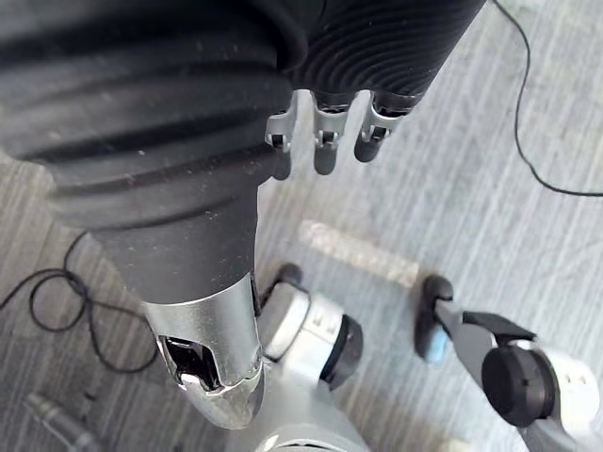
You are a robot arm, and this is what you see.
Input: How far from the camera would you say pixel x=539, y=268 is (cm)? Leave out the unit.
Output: 66.2
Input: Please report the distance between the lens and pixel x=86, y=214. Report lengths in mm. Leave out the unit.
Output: 52
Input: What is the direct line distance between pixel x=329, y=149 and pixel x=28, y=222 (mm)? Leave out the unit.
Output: 722
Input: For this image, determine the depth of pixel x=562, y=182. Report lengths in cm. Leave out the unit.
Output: 66.6
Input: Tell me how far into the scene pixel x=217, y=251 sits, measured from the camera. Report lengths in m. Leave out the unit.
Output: 0.064
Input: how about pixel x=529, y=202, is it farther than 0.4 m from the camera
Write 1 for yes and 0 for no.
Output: 1
